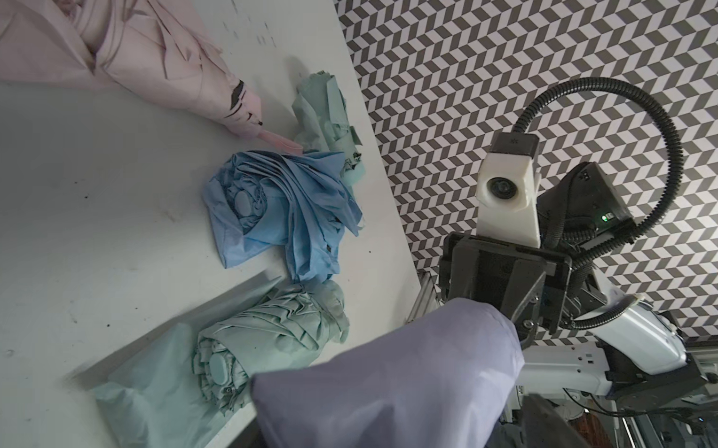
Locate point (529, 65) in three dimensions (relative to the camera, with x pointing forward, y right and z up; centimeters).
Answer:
(61.5, 35.3, 30.5)

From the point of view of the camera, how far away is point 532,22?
0.591 m

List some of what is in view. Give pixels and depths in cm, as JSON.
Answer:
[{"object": "light blue umbrella", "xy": [272, 214], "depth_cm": 32.3}]

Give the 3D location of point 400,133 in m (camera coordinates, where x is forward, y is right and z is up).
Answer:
(0.764, 0.109, 0.206)

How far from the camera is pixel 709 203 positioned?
0.559 metres

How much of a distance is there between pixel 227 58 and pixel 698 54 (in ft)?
2.518

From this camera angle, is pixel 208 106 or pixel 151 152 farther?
pixel 208 106

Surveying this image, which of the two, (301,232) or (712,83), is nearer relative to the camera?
(301,232)

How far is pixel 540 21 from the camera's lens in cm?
58.6

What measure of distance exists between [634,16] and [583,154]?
237 mm

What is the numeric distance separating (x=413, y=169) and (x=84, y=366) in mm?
678

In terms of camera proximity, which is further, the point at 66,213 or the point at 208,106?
the point at 208,106

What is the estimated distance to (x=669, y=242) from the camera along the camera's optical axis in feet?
1.994

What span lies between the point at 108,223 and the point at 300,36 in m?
0.406

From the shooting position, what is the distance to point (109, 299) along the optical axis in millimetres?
237

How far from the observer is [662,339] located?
366 millimetres

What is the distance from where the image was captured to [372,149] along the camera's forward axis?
2.276ft

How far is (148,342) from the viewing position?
0.824 feet
